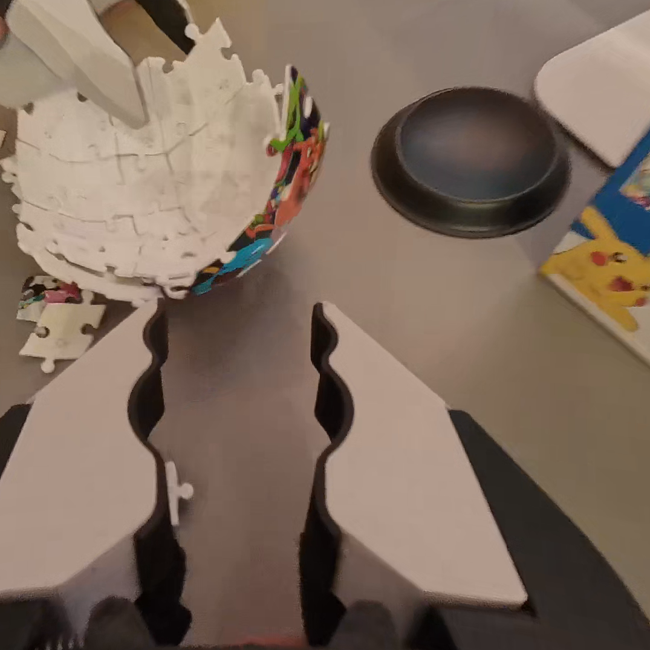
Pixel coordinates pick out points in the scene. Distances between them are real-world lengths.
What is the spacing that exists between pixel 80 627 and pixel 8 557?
0.01 meters

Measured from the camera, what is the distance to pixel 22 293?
0.708 ft

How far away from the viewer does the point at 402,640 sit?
6.7 centimetres

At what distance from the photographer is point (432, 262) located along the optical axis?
233 millimetres

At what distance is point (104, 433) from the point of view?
0.261ft

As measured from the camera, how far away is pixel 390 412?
95mm

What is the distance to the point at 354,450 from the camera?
84mm

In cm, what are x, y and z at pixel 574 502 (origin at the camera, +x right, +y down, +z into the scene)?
(8.7, 6.4, 18.8)

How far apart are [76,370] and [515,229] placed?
8.06 inches

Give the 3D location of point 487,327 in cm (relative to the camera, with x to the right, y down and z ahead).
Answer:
(6.6, 0.2, 21.9)

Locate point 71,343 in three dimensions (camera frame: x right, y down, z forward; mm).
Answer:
(-116, 9, 206)

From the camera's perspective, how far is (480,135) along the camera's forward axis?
0.822ft

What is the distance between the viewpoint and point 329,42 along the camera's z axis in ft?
0.99

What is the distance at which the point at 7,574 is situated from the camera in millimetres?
56
